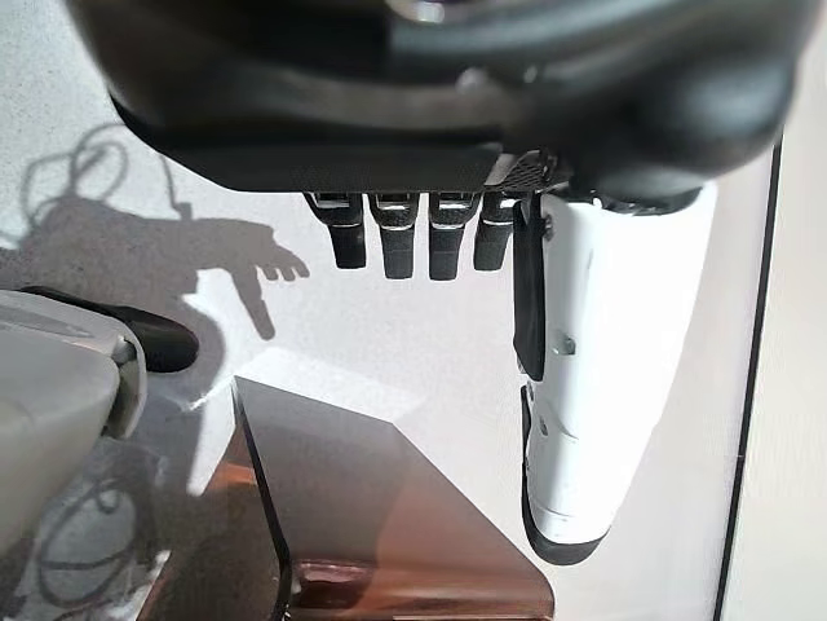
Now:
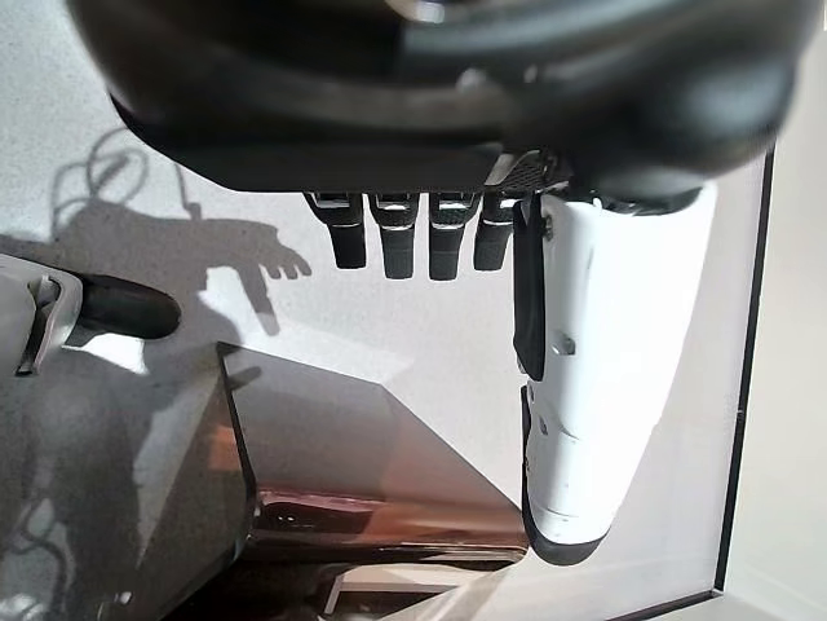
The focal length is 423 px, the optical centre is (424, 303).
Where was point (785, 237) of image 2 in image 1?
[784, 280]
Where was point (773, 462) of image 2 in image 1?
[772, 506]
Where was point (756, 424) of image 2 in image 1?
[755, 467]
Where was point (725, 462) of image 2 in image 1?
[724, 504]
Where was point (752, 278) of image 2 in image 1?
[752, 319]
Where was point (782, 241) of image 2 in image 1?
[781, 284]
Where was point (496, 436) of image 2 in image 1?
[502, 476]
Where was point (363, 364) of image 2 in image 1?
[374, 400]
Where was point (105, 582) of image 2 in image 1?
out of view
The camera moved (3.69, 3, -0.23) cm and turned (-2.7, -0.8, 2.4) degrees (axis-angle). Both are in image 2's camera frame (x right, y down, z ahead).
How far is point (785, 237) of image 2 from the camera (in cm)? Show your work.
In image 1: (784, 280)
Lens distortion: small
Corrected for the turn = (784, 280) rotated by (2.7, 0.8, -2.4) degrees = (794, 244)
Shift in x = 794 - 785 = 9 px, too small to triangulate
Estimated depth ≈ 175.8 cm
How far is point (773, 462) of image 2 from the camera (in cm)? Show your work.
In image 1: (772, 506)
Lens distortion: small
Corrected for the turn = (772, 506) rotated by (2.7, 0.8, -2.4) degrees = (782, 470)
Shift in x = 782 - 773 = 9 px, too small to triangulate
Estimated depth ≈ 164.6 cm
